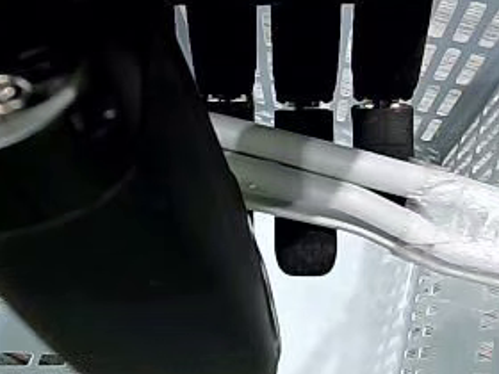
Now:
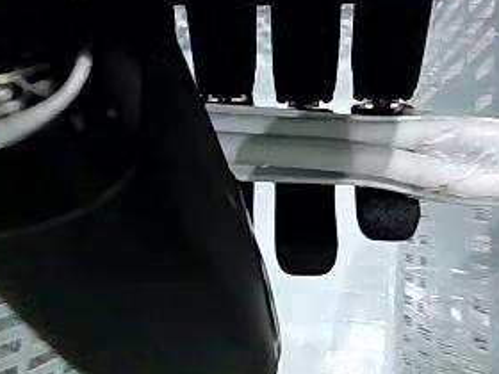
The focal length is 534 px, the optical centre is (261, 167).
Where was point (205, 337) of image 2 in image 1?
on the gripper
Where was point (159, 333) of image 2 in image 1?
on the gripper
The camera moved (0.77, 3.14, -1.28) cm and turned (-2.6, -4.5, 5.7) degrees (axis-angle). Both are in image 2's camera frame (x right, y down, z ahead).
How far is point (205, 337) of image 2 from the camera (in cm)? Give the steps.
Same point in image 1: it moves with the camera, so can't triangulate
Depth ≈ 8.5 cm
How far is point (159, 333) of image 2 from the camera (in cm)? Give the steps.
Same point in image 1: it moves with the camera, so can't triangulate
Depth ≈ 7.9 cm
